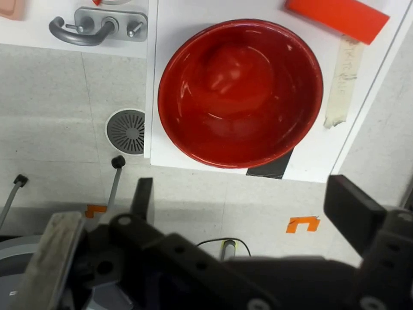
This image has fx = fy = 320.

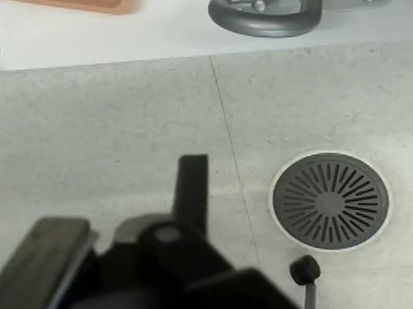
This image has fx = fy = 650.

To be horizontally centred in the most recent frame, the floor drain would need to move left.
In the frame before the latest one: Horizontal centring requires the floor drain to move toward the right.
